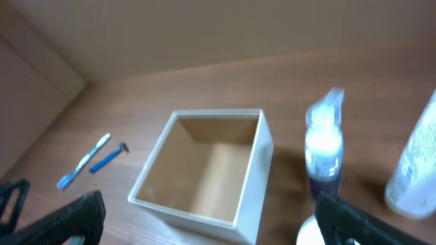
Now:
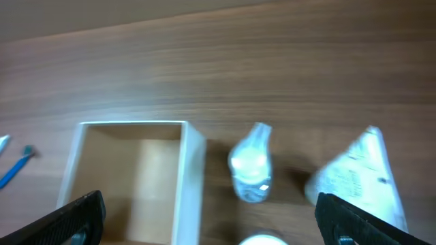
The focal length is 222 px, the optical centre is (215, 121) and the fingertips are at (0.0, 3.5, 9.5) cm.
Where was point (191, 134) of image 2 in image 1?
[264, 126]
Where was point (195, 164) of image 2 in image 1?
[263, 159]
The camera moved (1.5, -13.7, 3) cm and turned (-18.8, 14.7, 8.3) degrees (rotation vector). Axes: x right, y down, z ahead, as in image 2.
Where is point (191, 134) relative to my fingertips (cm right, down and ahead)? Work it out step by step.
In image 1: (264, 126)
Lens distortion: small
Without the rotation = (264, 126) rotated by (18.8, -14.7, -8.3) degrees = (202, 48)
Disparity in y = 48 - 134 = -86 px
Pixels from centre = 48 - 121 = -73 px
Depth = (focal length · move down - pixels from centre · move ahead) / disparity = (222 · (-13.7) - (-73) · 3) / (-86) = (-3041.4 - (-219)) / (-86) = -2822.4 / (-86) = 32.8 cm
Right of the camera ≈ -3.7 cm
Down from the camera ≈ 1.9 cm
Offset = (right, down, depth) - fingertips = (-3.7, 1.9, 32.8) - (0.0, 3.5, 9.5) = (-3.7, -1.6, 23.3) cm
Is that point where the fingertips would close? no
